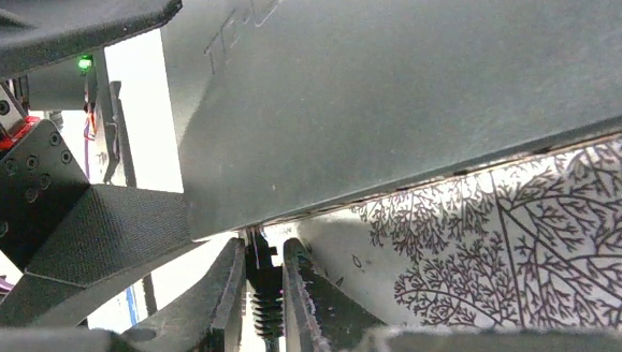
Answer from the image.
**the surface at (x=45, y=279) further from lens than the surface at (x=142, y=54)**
no

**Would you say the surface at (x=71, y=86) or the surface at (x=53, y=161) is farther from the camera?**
the surface at (x=71, y=86)

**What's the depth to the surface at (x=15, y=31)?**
109 mm

